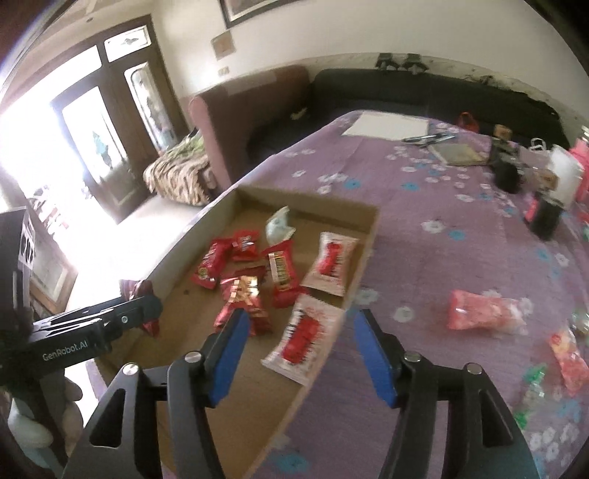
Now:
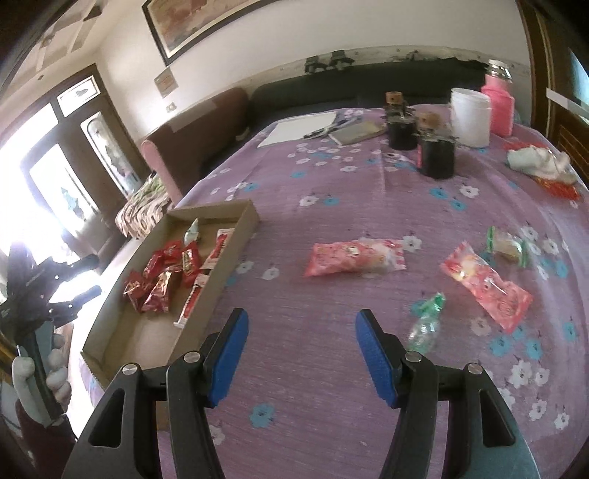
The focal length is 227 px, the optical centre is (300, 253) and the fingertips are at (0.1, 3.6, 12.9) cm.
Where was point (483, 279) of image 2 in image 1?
[570, 355]
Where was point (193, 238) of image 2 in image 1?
[284, 235]
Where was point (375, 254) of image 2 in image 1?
[510, 317]
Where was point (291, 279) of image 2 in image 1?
[427, 326]
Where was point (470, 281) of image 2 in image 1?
[563, 354]
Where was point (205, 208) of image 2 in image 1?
[303, 198]
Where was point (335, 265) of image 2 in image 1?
[481, 322]
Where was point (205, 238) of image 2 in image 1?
[297, 238]
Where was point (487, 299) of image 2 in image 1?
[568, 372]
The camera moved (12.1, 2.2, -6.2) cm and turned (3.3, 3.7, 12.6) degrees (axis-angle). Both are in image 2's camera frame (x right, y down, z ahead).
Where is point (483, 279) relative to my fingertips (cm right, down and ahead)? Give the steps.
Match in image 1: (570, 355)
Lens distortion: too large to triangulate
Depth ≈ 14.5 cm
Right of the camera ≈ 15.5 cm
Down from the camera ≈ 2.2 cm
From the fingertips = (right, down, depth) - fingertips = (15.5, 2.2, 14.5) - (0.1, 3.6, 12.9) = (15.4, -1.4, 1.6) cm
Between the fingers? no
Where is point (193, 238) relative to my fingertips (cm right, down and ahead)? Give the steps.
Match in image 1: (284, 235)
Lens distortion: too large to triangulate
Depth ≈ 30.7 cm
Right of the camera ≈ -15.7 cm
Down from the camera ≈ -2.2 cm
From the fingertips = (right, down, depth) - fingertips = (-15.7, -2.2, 30.7) - (0.1, 3.6, 12.9) = (-15.8, -5.8, 17.8) cm
Between the fingers? no
